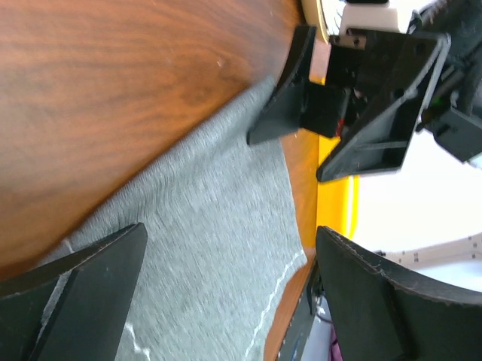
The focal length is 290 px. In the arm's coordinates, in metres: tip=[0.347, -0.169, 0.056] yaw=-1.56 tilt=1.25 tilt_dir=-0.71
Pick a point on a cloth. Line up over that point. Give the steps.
Cloth: at (213, 201)
Spot straight below the gripper: (160, 223)
Error right in the picture ≈ 0.057 m
Error up in the picture ≈ 0.007 m
Picture right, in the arm's axes = (cos(yaw), sin(yaw)) = (cos(-1.56), sin(-1.56)) = (0.011, -1.000)
Picture up, in the arm's axes = (-sin(yaw), cos(yaw)) = (1.000, 0.011)
Move = error right · picture right + error up · picture up = 0.057 · (0.011, -1.000) + 0.007 · (1.000, 0.011) = (0.008, -0.057) m
New position = tip + move = (0.347, -0.169) + (0.008, -0.057) = (0.355, -0.226) m
Distance to move = √(0.008² + (-0.057)²) = 0.058 m
Lined up before moving (within 0.02 m)? 0.058 ≥ 0.02, so no
